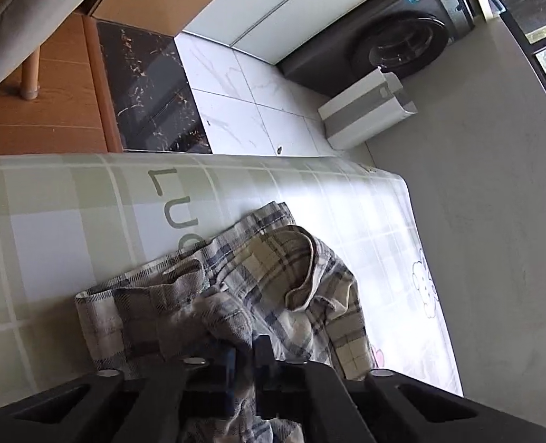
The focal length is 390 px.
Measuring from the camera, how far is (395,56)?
1.670 m

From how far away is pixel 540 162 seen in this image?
1490 mm

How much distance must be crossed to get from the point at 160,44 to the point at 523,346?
6.322 feet

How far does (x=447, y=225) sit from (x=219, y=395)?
187.2 centimetres

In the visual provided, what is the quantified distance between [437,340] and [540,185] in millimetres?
1522

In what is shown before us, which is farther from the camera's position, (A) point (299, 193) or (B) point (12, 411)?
(A) point (299, 193)

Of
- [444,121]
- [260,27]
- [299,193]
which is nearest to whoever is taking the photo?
[299,193]

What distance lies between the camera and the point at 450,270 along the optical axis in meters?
1.761

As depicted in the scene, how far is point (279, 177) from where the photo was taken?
0.274 metres

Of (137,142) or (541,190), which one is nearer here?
(137,142)

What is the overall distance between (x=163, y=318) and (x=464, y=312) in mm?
1897

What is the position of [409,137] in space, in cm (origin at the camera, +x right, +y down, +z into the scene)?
(66.4, -41.3, 184.5)

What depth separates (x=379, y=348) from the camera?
29.5cm

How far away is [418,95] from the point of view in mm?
1799

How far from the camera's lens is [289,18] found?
4.177 feet

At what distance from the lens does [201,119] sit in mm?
1071

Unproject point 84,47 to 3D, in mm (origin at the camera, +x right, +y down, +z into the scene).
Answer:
(-444, -431, 825)

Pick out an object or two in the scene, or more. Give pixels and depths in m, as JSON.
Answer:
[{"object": "plaid pants", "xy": [278, 272], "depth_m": 0.204}]
